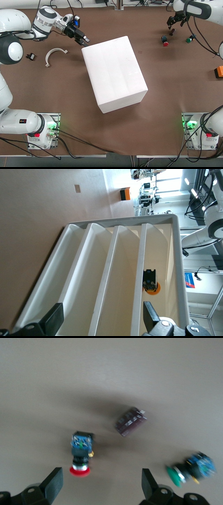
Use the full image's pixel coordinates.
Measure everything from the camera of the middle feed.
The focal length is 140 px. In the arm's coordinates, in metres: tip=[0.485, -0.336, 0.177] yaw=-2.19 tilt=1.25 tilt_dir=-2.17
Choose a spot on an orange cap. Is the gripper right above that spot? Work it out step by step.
Orange cap: pixel (158, 288)
Spot straight below the gripper: (0, 291)
Error right in the picture ≈ 0.184 m
Error up in the picture ≈ -0.034 m, ignoring height (the point only appears above the landing spot because of the viewpoint)
Picture right, in the arm's axes = (cos(yaw), sin(yaw)) = (cos(-2.19), sin(-2.19)) = (-0.580, -0.814)
Picture up, in the arm's axes = (-sin(yaw), cos(yaw)) = (0.814, -0.580)
Move = error right × picture right + error up × picture up = 0.184 × (-0.580, -0.814) + (-0.034) × (0.814, -0.580) = (-0.134, -0.130) m
Target = tip + move = (0.485, -0.336) + (-0.134, -0.130) = (0.351, -0.466) m
Distance to move = √((-0.134)² + (-0.130)²) = 0.187 m
Lined up (within 0.02 m)? 0.187 ≥ 0.02, so no
